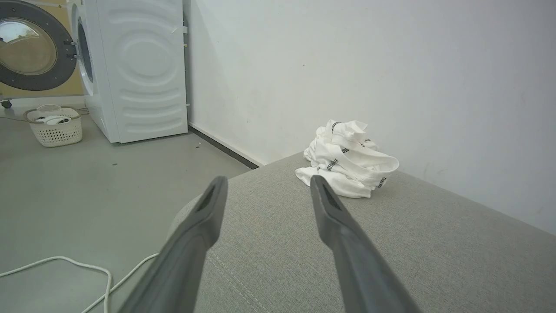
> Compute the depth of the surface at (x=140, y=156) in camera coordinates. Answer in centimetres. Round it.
approx. 124 cm
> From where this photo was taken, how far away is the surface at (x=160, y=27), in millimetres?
approx. 1114 mm
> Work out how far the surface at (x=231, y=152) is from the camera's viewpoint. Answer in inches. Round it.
approx. 53 in
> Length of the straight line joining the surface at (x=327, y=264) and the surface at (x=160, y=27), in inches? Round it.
approx. 53 in
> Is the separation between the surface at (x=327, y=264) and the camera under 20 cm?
no
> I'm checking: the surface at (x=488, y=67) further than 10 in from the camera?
yes
